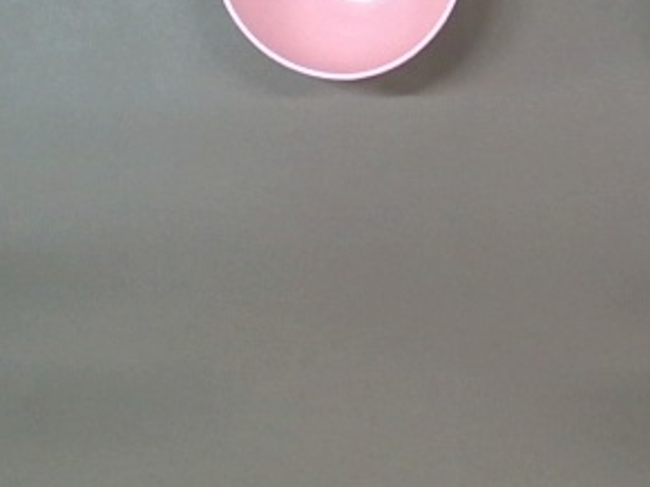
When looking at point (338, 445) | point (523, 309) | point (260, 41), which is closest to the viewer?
point (260, 41)

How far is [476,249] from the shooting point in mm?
520

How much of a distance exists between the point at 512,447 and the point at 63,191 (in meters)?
0.322

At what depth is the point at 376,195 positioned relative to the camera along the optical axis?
52.8 cm

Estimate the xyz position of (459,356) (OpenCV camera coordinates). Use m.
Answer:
(0.083, 0.070, 0.533)

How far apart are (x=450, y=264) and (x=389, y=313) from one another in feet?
0.160

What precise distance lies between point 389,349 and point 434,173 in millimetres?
113

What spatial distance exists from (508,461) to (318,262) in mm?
172

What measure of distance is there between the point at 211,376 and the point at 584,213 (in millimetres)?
255

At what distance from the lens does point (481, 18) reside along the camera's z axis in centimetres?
49.7

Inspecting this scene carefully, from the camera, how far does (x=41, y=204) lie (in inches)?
22.61

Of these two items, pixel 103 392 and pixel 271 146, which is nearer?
pixel 271 146

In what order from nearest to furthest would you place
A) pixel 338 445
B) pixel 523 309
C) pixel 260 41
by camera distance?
pixel 260 41, pixel 523 309, pixel 338 445

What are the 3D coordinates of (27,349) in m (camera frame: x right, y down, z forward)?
(-0.185, 0.067, 0.592)

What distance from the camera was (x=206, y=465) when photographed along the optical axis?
0.580 meters

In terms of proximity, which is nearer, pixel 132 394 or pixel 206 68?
pixel 206 68

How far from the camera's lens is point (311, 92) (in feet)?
1.727

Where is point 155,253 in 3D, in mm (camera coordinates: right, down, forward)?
(-103, 6, 564)

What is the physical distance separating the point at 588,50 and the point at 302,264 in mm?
217

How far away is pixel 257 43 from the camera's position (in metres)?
0.477

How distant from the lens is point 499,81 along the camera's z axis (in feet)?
1.643

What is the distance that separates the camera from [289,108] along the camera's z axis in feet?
1.742

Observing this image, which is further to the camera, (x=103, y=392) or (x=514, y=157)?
(x=103, y=392)
